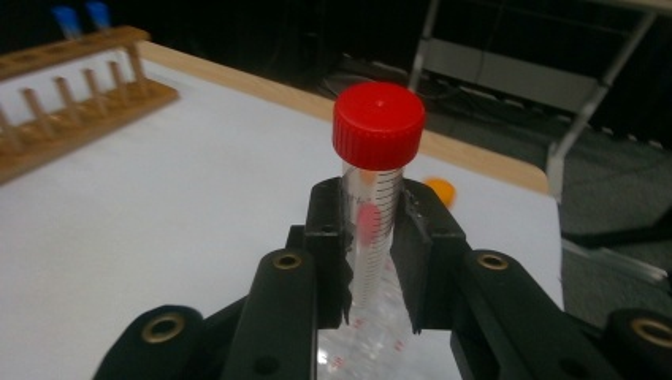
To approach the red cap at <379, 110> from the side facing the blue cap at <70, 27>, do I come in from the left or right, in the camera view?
left
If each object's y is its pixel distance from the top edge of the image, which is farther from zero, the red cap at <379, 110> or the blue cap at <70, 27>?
the red cap
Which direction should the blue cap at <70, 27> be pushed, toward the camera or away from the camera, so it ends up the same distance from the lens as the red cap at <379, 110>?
toward the camera
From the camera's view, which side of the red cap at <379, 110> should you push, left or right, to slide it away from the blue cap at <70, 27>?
left
